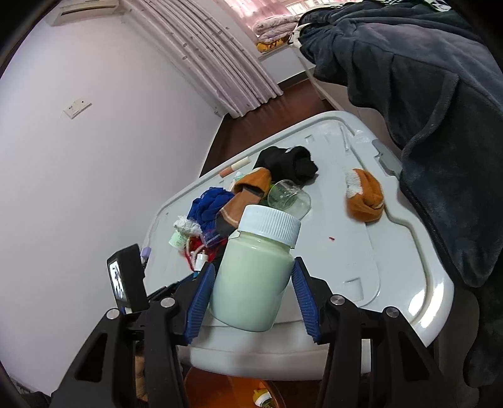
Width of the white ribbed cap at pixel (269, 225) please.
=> around 0.016m
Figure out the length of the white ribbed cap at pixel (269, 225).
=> around 0.034m
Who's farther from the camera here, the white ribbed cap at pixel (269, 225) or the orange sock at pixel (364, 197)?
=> the orange sock
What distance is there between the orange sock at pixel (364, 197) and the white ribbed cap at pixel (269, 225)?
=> around 0.133m
